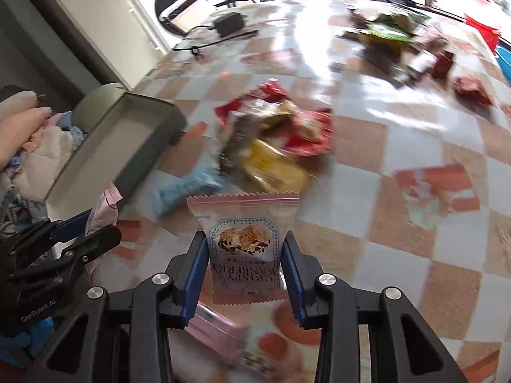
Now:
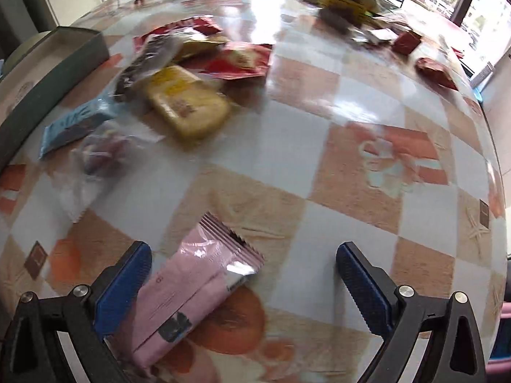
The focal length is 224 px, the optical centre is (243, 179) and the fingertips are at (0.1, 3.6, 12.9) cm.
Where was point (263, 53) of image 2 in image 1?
[324, 121]
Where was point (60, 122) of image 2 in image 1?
[170, 189]
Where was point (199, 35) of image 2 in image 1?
[270, 107]
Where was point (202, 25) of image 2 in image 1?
[271, 94]
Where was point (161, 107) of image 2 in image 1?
[258, 180]
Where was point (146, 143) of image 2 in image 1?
[251, 208]
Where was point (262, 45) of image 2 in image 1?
[322, 111]
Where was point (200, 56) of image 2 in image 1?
[275, 127]
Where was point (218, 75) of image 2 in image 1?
[294, 150]
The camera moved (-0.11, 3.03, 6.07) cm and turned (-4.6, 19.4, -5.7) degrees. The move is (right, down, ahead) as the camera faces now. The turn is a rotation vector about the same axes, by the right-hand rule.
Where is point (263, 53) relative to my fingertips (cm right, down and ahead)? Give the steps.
Same point in image 1: (324, 121)
Lens distortion: too large to triangulate
Depth: about 16.2 cm
Right of the camera: about 1.6 cm
Down from the camera: about -10.3 cm
From the fingertips = (right, down, depth) - fingertips = (1.6, -10.3, 16.2) - (0.1, 3.6, 12.9) = (1.5, -13.9, 3.3) cm
Between the fingers? no
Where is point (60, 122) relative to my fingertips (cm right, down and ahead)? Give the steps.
Same point in image 1: (170, 189)
Lens distortion: too large to triangulate
Depth: about 13.4 cm
Right of the camera: about -15.2 cm
Down from the camera: about -4.7 cm
From the fingertips = (right, down, depth) - fingertips = (-15.2, -4.7, 13.4) - (0.1, 3.6, 12.9) = (-15.3, -8.3, 0.5) cm
Between the fingers? no
